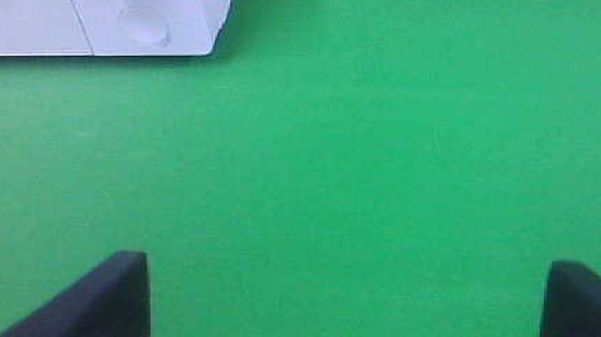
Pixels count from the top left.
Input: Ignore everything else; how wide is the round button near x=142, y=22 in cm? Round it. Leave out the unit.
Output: 4
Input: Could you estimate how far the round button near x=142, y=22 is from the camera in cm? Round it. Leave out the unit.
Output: 52
